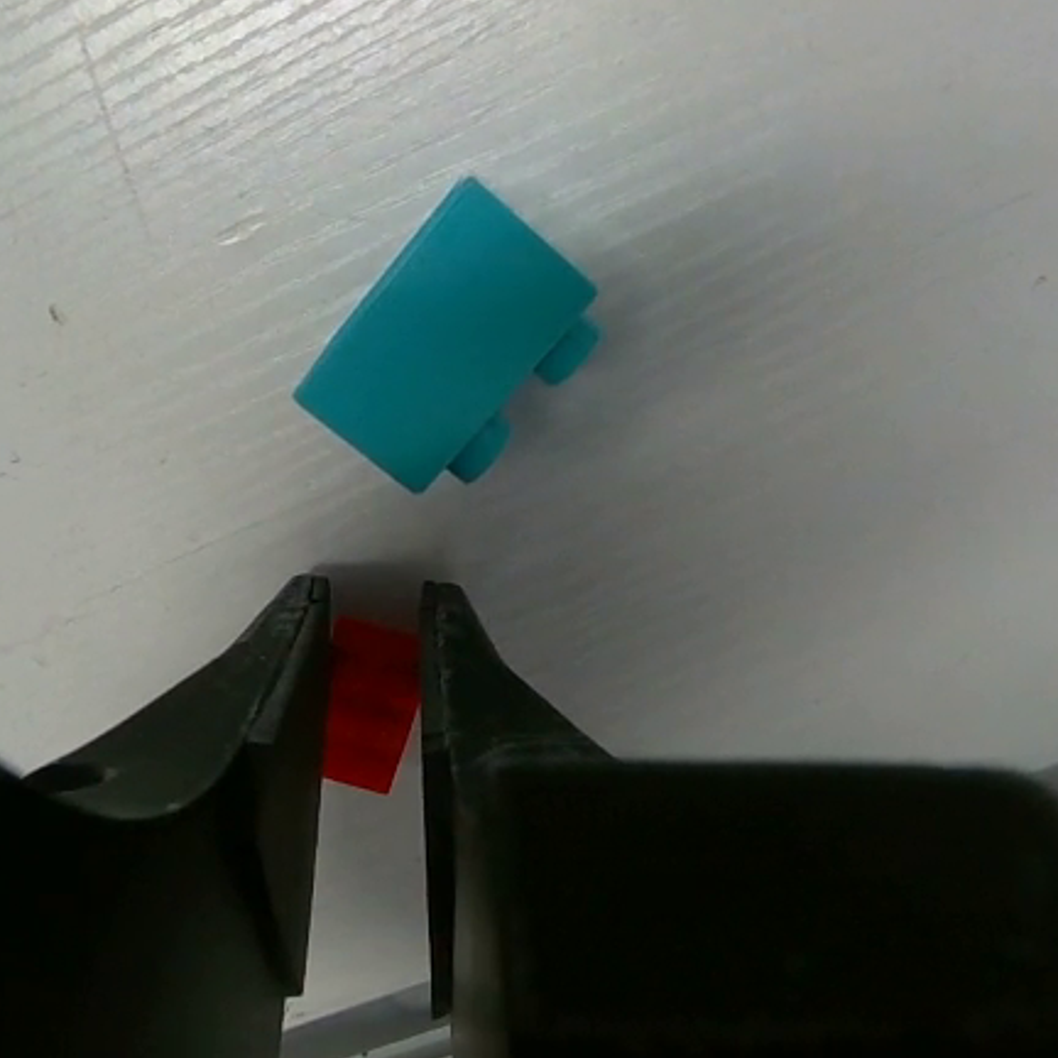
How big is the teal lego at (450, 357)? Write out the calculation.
True size ~ 3.2 cm
Endpoints: (368, 460), (545, 241)
Size in pixels = sqrt((545 - 368)**2 + (460 - 241)**2) = 282 px
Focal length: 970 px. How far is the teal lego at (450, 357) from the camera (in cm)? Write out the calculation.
Depth = focal length * true size / size in pixels = 970 * 3.2 / 282 = 11.0 cm
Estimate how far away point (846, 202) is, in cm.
13.0
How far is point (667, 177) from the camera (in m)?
0.130
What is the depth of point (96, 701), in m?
0.162
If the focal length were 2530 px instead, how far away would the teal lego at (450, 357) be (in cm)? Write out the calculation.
Depth = focal length * true size / size in pixels = 2530 * 3.2 / 282 = 28.7 cm
